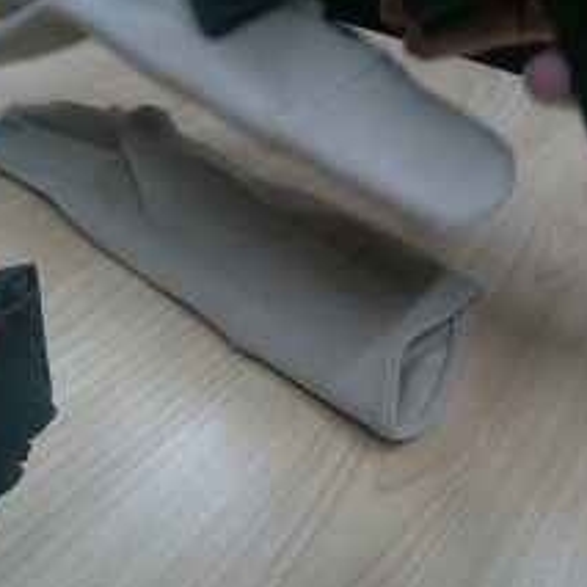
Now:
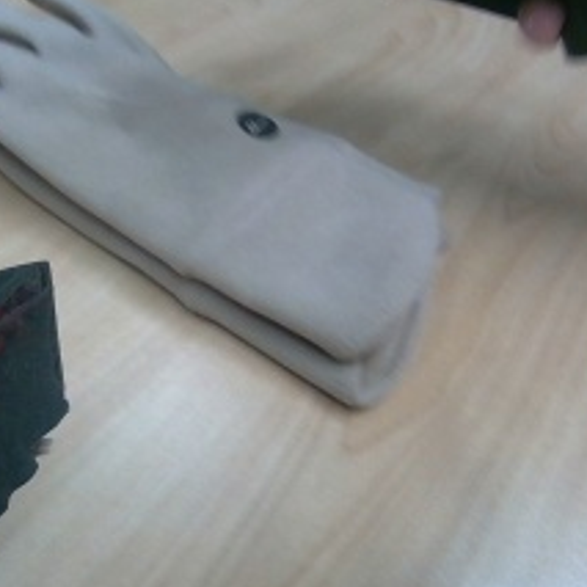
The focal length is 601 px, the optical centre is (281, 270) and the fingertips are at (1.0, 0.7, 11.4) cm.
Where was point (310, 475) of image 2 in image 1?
[345, 512]
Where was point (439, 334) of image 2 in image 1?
[473, 383]
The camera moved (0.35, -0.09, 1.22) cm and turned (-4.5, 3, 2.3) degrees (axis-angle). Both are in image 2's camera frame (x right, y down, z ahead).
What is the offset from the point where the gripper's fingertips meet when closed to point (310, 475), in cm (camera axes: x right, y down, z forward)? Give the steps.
In image 1: (345, 512)
Lens distortion: small
Without the rotation = (345, 512) rotated by (4.5, -3, -2.3) degrees = (320, 456)
Disparity in y = 456 − 475 = -19 px
Pixels from centre = 456 − 270 = 186 px
Depth = (focal length × move down − pixels from centre × move ahead) ÷ disparity = (601 × (-0.09) − 186 × 1.22) ÷ (-19) = (-54.09 − 226.92) ÷ (-19) = -281.01 ÷ (-19) = 14.8 cm
Right of the camera = (x − centre x) × depth ÷ focal length = (310 − 281) × 14.8 ÷ 601 = 0.7 cm
Down from the camera = (y − centre y) × depth ÷ focal length = (475 − 270) × 14.8 ÷ 601 = 5.0 cm
From the fingertips = (right, down, depth) − fingertips = (0.7, 5.0, 14.8) − (1.0, 0.7, 11.4) = (-0.3, 4.3, 3.4) cm
Would the fingertips close on that exact spot? no
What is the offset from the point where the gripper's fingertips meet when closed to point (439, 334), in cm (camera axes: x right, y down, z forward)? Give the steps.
In image 1: (473, 383)
Lens distortion: small
Without the rotation = (473, 383) rotated by (4.5, -3, -2.3) degrees = (440, 326)
Disparity in y = 326 − 334 = -8 px, too small to triangulate
Depth by eye ≈ 18.5 cm
Right of the camera = (x − centre x) × depth ÷ focal length = (439 − 281) × 18.5 ÷ 601 = 4.9 cm
Down from the camera = (y − centre y) × depth ÷ focal length = (334 − 270) × 18.5 ÷ 601 = 2.0 cm
From the fingertips = (right, down, depth) − fingertips = (4.9, 2.0, 18.5) − (1.0, 0.7, 11.4) = (3.9, 1.3, 7.1) cm
Would the fingertips close on that exact spot? no
